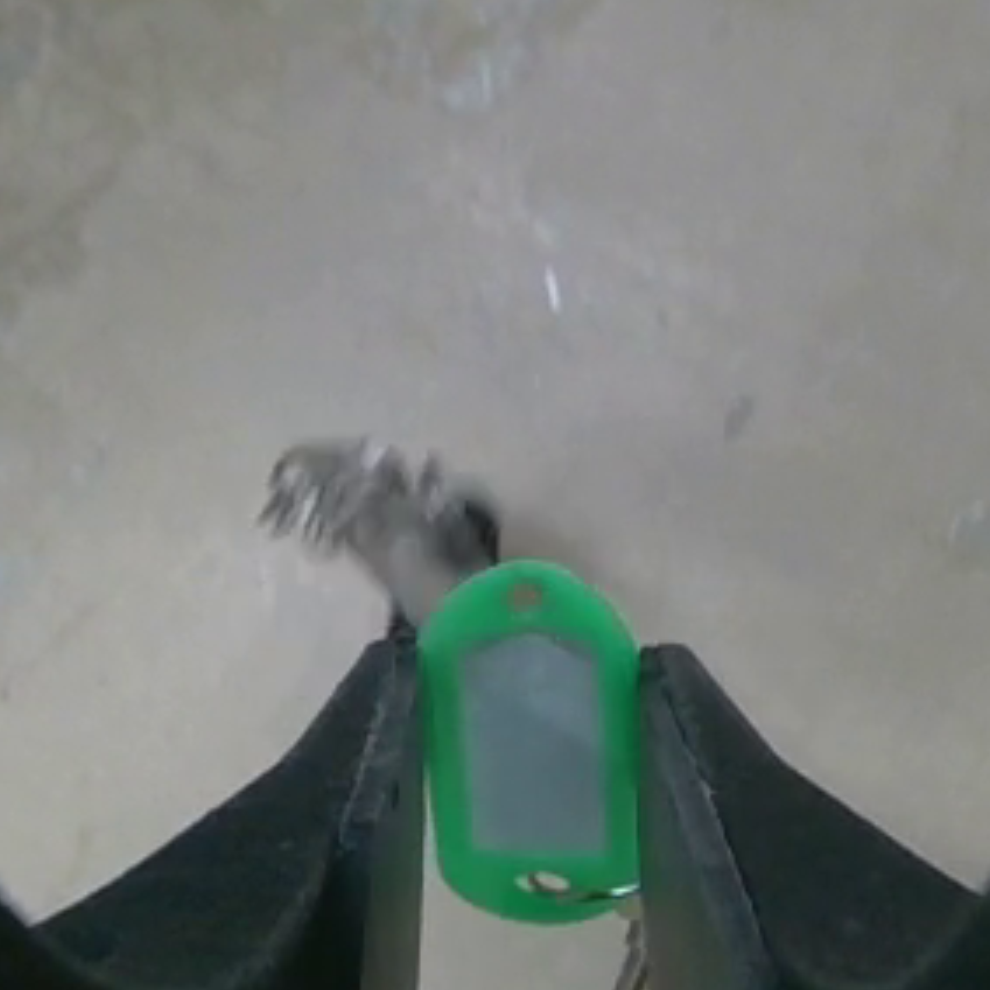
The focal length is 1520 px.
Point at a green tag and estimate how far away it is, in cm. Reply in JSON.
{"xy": [522, 641], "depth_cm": 14.0}
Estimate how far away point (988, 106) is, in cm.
35.0
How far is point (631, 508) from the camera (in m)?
0.34
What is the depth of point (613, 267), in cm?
35.6
